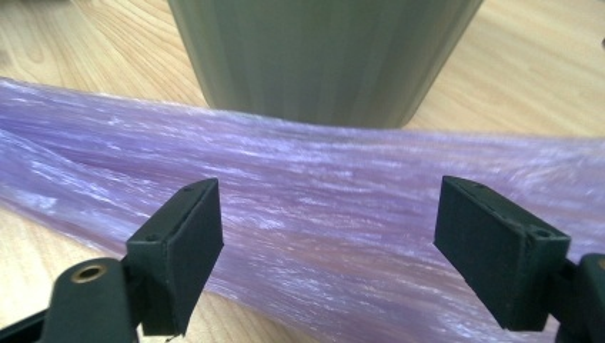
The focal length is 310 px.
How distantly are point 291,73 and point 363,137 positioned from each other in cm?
6.1

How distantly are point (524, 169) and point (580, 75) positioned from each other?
129 mm

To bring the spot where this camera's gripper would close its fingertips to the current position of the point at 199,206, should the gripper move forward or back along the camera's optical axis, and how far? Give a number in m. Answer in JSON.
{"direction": "back", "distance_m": 0.032}

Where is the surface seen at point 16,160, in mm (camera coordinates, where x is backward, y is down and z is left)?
(-166, -6, 154)

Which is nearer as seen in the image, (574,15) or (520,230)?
(520,230)

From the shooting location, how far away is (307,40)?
127mm

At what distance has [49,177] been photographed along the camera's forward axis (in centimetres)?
16.1

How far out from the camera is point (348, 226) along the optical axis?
15.2 centimetres

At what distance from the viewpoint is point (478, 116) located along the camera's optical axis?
21.0 cm

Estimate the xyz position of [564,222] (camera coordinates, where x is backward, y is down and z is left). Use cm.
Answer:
(-16.5, 2.7, -14.1)

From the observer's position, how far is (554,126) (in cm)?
20.8

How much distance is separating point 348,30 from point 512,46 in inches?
8.76

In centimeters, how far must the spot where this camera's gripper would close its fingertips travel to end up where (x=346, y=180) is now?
6.0

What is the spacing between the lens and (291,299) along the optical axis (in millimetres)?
133

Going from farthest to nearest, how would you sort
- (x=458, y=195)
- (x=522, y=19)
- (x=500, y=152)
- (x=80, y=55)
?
(x=522, y=19)
(x=80, y=55)
(x=500, y=152)
(x=458, y=195)

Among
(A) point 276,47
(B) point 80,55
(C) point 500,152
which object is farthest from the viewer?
(B) point 80,55

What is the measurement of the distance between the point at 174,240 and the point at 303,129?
0.395 ft

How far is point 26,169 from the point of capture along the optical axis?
0.164m

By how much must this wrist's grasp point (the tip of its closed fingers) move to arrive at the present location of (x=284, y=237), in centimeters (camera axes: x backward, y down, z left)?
(-3.1, 2.4, 1.7)

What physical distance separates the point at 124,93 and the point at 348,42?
15.6 cm

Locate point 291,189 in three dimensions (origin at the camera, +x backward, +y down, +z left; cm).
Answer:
(-16.6, 0.9, 0.5)

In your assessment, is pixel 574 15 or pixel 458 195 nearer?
pixel 458 195

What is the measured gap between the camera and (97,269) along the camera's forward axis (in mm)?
62

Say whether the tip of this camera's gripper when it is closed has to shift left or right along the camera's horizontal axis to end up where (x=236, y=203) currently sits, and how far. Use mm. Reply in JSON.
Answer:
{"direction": "left", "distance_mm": 43}

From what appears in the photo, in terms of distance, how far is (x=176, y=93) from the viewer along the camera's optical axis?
205mm

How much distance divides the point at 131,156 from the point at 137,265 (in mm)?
128

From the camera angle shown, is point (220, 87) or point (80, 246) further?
point (220, 87)
